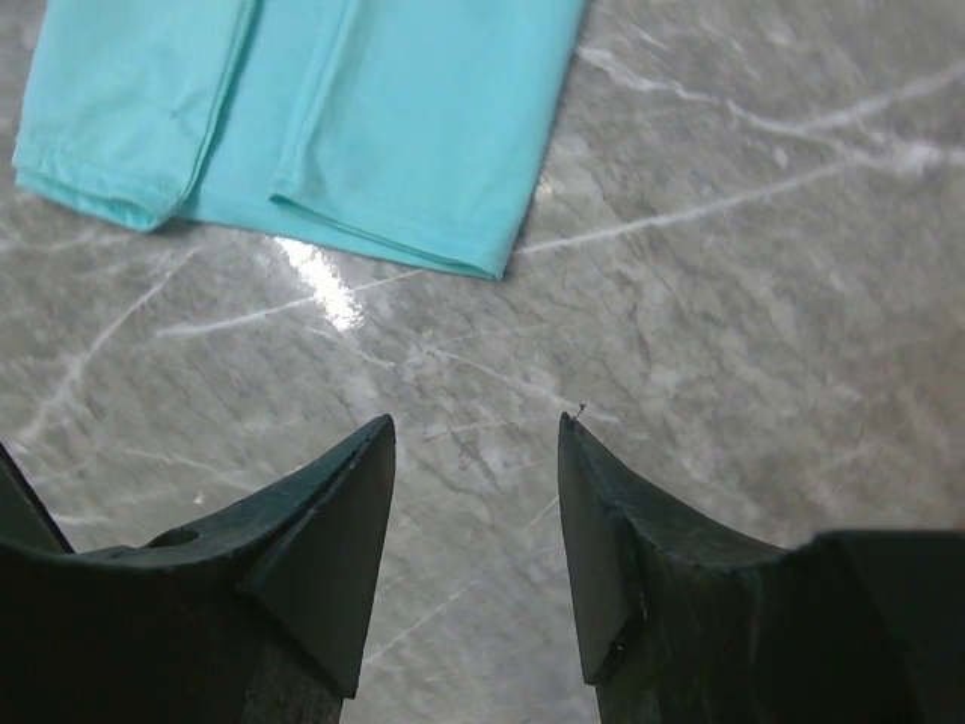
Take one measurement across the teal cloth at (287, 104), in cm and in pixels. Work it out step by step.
Real size ≈ 24.0 cm
Edges: (32, 69), (546, 140)
Apparent size = √((546 − 32)² + (140 − 69)²) = 519 px
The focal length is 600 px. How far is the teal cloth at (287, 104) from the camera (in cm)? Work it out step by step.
Distance from the camera = focal length × real size ÷ apparent size = 600 × 24.0 ÷ 519 = 27.7 cm
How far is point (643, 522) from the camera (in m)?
0.082
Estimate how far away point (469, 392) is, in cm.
27.4
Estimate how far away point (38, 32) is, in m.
0.283
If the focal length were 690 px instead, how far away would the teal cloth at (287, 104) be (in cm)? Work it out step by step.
Distance from the camera = focal length × real size ÷ apparent size = 690 × 24.0 ÷ 519 = 31.9 cm
